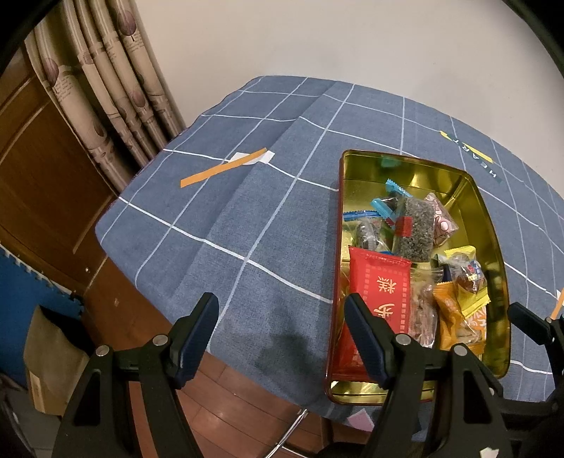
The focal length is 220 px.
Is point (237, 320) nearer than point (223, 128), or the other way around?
point (237, 320)

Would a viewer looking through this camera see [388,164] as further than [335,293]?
Yes

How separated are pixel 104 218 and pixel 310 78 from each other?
0.56 m

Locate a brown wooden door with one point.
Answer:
(42, 176)

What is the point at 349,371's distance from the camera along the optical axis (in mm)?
124

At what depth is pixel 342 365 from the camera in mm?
125

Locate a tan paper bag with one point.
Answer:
[49,359]

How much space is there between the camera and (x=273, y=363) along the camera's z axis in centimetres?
16.4

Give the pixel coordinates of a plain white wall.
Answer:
(352, 42)

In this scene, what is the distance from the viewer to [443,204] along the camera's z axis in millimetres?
220

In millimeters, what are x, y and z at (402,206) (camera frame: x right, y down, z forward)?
(113, -31, 180)

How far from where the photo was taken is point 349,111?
343 millimetres

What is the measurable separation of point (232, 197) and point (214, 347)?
16.3cm

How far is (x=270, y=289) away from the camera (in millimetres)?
195

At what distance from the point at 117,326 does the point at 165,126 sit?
0.92m

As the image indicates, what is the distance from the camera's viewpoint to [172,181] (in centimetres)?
29.5

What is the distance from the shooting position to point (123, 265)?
231mm

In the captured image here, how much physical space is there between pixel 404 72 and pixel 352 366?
55.3 cm

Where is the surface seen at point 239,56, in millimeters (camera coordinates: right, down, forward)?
(-121, -540, 461)

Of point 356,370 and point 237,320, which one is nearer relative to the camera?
point 356,370
